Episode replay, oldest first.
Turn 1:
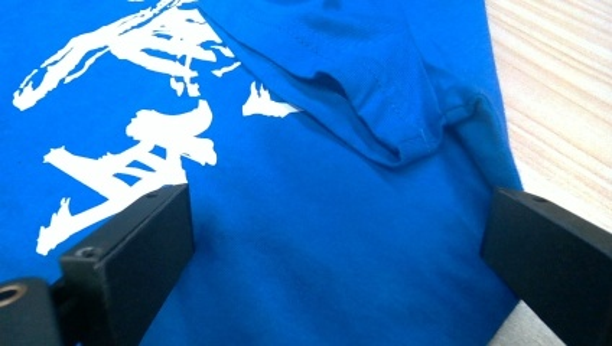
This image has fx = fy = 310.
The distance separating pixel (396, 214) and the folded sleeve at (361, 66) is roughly 5.2 centimetres.
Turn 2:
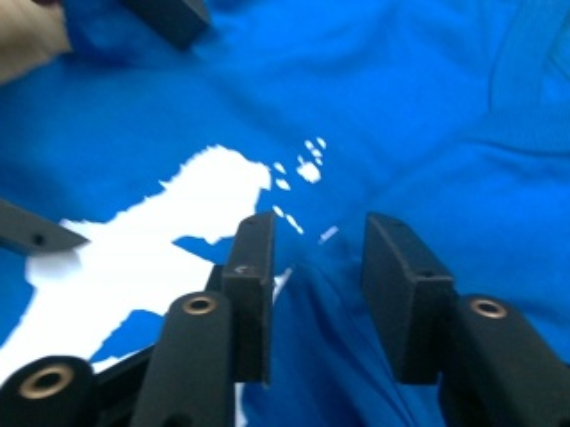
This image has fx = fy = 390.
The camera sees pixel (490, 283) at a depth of 11.1 centimetres.
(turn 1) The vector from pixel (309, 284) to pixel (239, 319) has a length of 2.1 centimetres.
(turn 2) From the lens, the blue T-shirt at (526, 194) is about 12.7 centimetres away.
